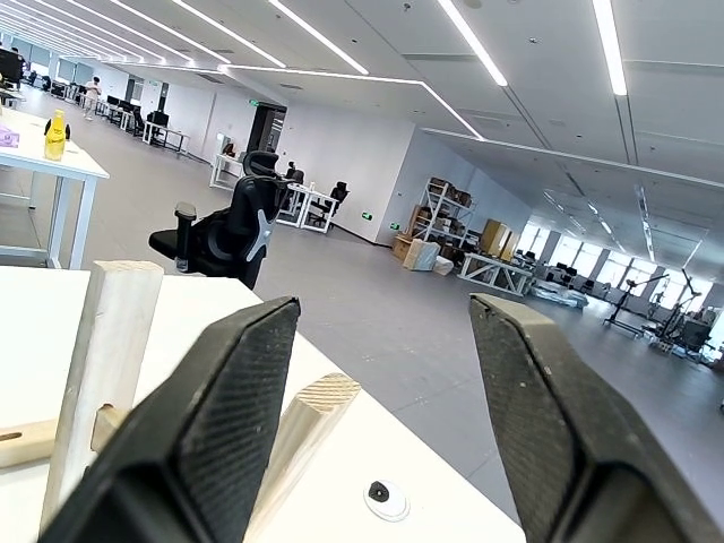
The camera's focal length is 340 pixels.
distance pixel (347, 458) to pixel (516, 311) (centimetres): 45
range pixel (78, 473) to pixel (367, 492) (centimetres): 30
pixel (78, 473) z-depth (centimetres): 21
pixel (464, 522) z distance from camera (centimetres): 42
